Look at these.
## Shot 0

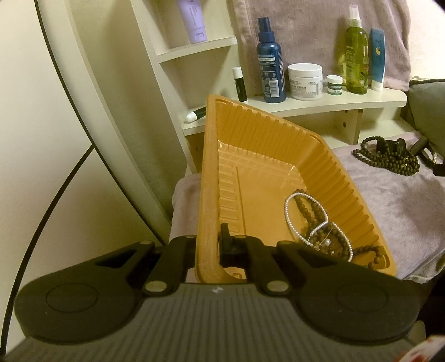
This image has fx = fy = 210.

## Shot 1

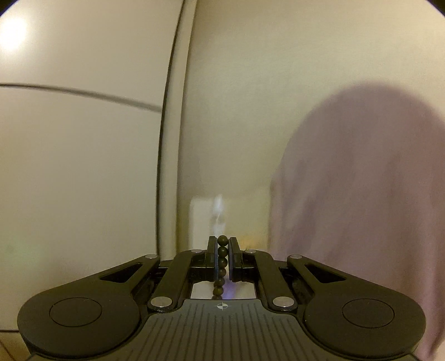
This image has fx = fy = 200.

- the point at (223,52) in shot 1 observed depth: 49.8 centimeters
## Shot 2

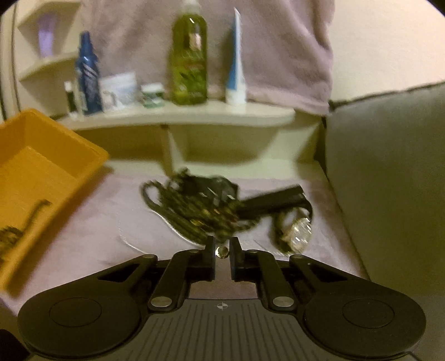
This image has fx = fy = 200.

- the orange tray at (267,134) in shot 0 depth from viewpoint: 30.2 centimeters
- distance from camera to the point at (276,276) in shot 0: 6.3 centimeters
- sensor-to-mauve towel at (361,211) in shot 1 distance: 27.5 centimeters
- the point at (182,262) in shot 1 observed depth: 8.4 centimeters
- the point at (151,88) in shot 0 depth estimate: 37.6 centimeters
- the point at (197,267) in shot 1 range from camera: 8.7 centimeters
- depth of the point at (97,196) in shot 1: 45.6 centimeters
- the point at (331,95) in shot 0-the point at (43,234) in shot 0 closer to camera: the point at (43,234) in shot 0
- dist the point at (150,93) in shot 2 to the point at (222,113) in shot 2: 11.7 centimeters
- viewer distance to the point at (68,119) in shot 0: 30.9 centimeters
